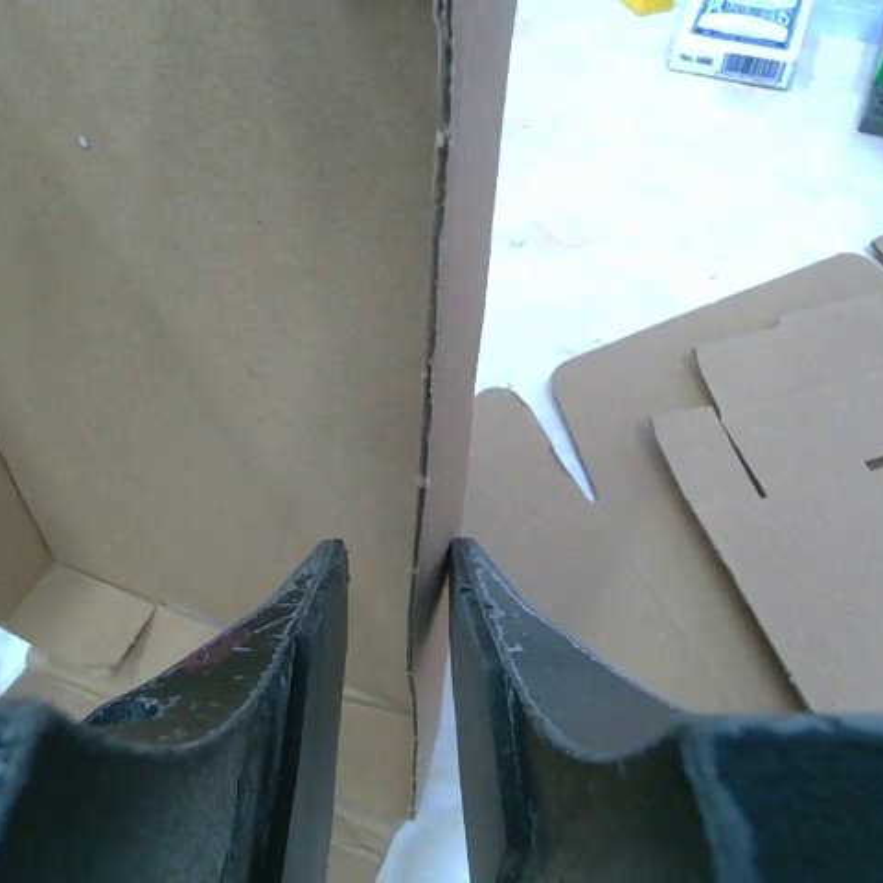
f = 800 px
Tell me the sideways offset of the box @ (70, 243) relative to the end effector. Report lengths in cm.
left 6.7 cm
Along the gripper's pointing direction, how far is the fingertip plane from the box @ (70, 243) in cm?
5.6 cm
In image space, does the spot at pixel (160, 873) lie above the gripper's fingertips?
no
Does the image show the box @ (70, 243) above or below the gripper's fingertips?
above
